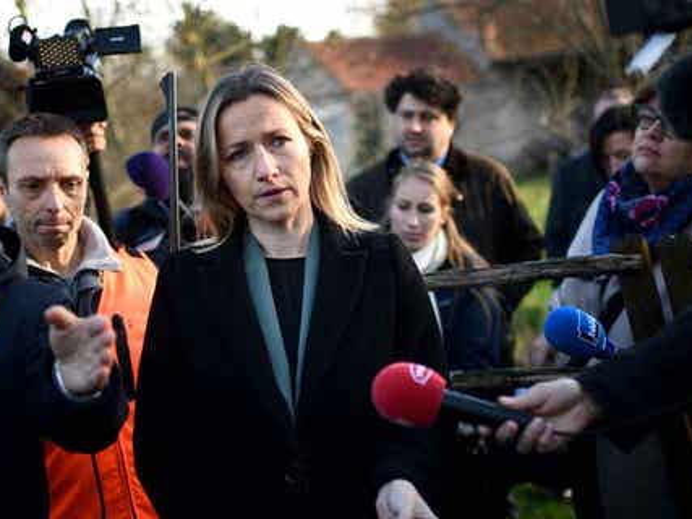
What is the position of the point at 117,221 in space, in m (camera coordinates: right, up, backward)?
(-1.18, 0.20, -6.35)

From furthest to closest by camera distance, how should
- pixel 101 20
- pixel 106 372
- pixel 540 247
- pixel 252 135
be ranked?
pixel 101 20
pixel 540 247
pixel 252 135
pixel 106 372

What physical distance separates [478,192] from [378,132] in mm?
30167

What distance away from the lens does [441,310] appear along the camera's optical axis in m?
5.81

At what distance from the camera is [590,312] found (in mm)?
5180

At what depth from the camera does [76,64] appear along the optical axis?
4.88 meters

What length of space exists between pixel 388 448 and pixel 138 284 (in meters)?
1.58

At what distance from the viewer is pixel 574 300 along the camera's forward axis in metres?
5.26

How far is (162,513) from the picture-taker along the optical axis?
3535 millimetres

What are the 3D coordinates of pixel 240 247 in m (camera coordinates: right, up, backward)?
(-0.32, 0.04, -3.77)

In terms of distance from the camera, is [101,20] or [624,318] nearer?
[624,318]

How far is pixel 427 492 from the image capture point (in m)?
3.39

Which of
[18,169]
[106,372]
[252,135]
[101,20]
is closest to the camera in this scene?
[106,372]

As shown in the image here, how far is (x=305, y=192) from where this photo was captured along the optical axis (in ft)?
12.4

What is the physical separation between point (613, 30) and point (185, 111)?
4.71 metres

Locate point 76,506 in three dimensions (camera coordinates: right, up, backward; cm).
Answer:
(-86, -79, -393)

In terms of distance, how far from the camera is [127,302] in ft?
15.0

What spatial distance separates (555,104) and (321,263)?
1742 centimetres

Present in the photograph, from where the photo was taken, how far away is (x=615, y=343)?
15.9 feet

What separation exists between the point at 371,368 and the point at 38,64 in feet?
7.33

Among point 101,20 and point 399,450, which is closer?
point 399,450

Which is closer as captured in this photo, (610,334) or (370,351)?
(370,351)

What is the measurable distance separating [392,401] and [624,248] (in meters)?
2.29
